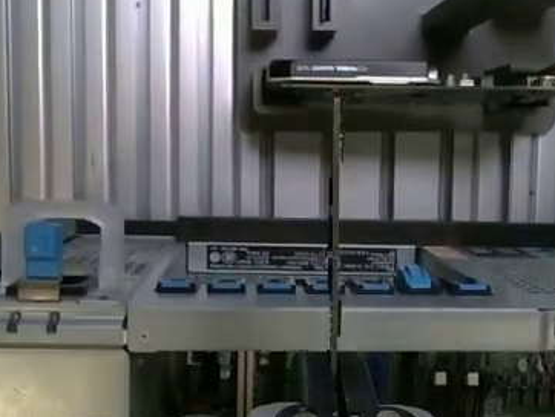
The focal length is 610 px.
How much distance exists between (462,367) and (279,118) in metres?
0.20

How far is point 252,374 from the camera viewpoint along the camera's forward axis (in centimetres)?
37.8

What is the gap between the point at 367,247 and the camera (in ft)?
1.25

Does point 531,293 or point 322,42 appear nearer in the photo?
point 531,293

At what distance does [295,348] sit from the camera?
22.8cm

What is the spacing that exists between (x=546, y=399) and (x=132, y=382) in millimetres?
282

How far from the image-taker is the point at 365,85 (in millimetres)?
309

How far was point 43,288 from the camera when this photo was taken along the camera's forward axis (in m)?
0.23

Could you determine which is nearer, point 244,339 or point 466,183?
point 244,339

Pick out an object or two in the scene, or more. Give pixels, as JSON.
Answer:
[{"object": "ram", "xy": [338, 221]}]

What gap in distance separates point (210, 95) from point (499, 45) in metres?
0.19

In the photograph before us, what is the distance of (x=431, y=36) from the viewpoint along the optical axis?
38.1cm

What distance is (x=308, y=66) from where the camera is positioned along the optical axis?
310mm

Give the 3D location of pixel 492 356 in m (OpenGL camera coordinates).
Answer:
(0.139, -0.096, -0.390)

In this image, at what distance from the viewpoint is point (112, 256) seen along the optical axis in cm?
25.3

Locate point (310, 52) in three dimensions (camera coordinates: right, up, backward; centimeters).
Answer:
(2.1, 9.8, -37.7)

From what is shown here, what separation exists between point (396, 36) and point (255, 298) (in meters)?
0.22

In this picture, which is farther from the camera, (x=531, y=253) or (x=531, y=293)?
(x=531, y=253)
